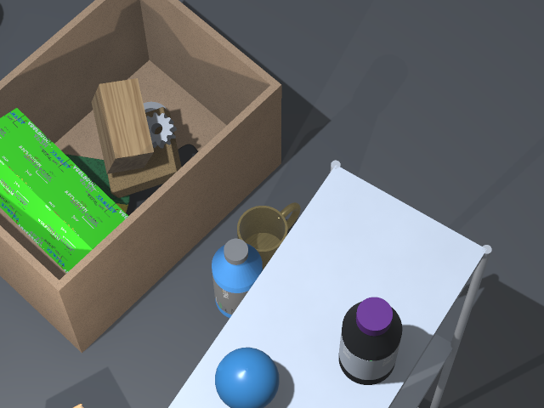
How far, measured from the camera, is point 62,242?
1.731 metres

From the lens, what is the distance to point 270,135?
1891 millimetres

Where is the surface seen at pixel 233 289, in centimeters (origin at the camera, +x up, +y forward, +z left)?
(-10.7, 180.4, 4.8)

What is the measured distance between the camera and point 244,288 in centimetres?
180.5

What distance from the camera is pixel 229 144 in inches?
70.66

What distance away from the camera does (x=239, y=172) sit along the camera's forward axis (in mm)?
1891

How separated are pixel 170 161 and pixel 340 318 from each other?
24.36 inches

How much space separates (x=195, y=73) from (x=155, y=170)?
16.4cm

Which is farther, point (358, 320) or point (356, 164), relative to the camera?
point (356, 164)

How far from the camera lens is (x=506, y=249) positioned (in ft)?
6.375

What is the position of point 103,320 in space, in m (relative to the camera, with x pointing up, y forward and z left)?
(-0.150, 1.863, 0.218)

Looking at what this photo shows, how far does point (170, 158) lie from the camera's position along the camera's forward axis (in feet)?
6.185

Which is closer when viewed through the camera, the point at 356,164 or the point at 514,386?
the point at 514,386

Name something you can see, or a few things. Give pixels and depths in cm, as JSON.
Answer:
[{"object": "gear", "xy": [165, 132], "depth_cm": 187.7}, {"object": "ball", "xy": [246, 378], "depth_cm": 123.7}]

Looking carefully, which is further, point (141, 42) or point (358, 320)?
point (141, 42)

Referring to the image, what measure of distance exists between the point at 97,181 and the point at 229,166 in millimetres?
198

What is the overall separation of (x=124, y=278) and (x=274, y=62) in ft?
1.410

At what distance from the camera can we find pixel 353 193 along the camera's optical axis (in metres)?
1.373
